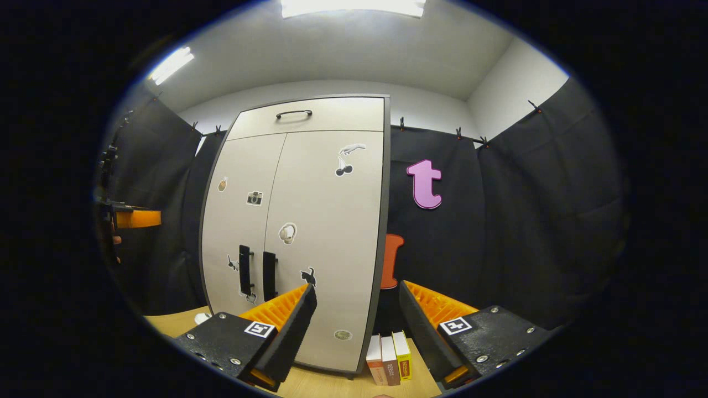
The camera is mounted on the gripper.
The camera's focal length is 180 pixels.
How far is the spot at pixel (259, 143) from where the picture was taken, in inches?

The spot at pixel (259, 143) is at a depth of 16.5 inches.

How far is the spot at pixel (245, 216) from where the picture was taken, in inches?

The spot at pixel (245, 216) is at a depth of 14.5 inches.

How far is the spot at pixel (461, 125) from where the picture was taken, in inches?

The spot at pixel (461, 125) is at a depth of 47.6 inches.

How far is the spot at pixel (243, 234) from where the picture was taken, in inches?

The spot at pixel (243, 234) is at a depth of 14.1 inches.

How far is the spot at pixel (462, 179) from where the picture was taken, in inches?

The spot at pixel (462, 179) is at a depth of 28.9 inches.

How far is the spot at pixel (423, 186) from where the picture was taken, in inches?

The spot at pixel (423, 186) is at a depth of 29.2 inches.

